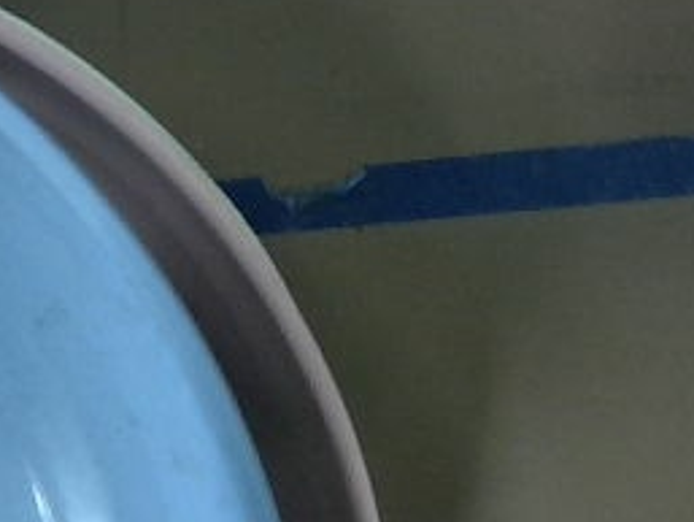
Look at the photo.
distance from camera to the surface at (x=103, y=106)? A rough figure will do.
187 millimeters
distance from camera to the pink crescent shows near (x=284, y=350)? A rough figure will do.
196 millimeters
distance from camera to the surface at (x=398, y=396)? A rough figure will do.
212 millimeters
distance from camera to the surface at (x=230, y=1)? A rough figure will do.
197 millimeters
